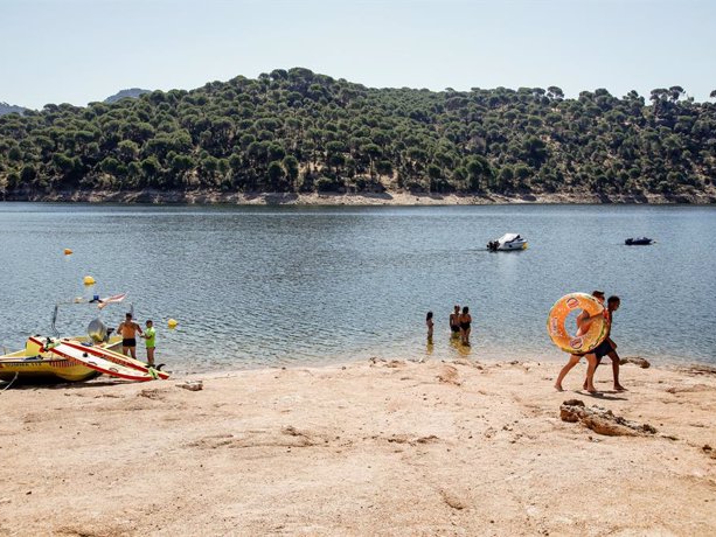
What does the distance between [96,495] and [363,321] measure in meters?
18.2

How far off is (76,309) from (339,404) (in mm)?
19785

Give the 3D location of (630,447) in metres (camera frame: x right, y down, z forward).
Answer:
(4.47, 2.95, 10.34)

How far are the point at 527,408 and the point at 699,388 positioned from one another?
495 cm

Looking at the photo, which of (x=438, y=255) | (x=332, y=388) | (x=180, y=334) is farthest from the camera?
(x=438, y=255)

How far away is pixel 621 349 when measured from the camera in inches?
871

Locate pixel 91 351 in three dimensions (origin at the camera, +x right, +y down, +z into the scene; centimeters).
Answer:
(-738, 232, 1715)

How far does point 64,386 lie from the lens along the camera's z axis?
16239 millimetres

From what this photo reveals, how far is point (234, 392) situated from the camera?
48.8 ft

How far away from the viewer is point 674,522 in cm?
786

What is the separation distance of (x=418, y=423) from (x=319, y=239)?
50324mm

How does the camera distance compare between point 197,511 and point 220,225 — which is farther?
point 220,225

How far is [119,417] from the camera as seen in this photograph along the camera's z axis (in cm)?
1282

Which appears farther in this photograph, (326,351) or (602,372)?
(326,351)

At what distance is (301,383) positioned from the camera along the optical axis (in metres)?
16.0

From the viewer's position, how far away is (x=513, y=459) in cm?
1009

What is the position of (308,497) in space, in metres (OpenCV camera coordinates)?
(-0.69, 3.24, 8.79)

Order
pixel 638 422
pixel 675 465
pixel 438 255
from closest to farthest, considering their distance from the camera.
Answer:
pixel 675 465, pixel 638 422, pixel 438 255

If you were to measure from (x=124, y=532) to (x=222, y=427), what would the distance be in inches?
160

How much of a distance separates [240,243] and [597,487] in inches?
2016

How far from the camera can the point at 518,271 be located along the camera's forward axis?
43613 millimetres

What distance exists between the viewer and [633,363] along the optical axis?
1885cm

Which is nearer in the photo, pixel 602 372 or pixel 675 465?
pixel 675 465
